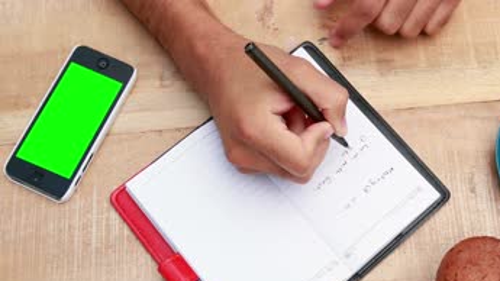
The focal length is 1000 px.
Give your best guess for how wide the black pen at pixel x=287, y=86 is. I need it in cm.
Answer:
1.0 cm.
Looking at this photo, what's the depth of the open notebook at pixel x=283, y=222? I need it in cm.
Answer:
83.7 cm.
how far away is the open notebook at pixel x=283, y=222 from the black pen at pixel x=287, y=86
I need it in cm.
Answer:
12.1 cm.
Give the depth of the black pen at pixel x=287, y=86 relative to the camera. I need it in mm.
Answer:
782 mm.
